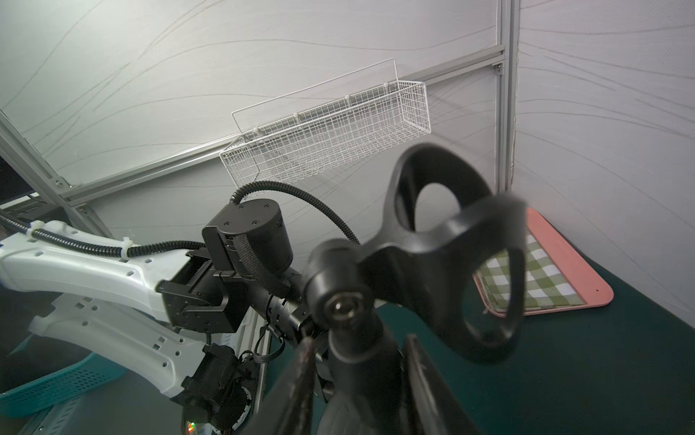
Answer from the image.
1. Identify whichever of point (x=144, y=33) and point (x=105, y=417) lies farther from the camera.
point (x=105, y=417)
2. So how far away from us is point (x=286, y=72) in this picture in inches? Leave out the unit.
20.1
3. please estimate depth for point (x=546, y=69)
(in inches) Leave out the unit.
19.5
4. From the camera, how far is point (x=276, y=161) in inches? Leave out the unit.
22.6
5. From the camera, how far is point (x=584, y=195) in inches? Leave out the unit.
19.7
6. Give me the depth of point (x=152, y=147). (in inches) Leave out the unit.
20.5
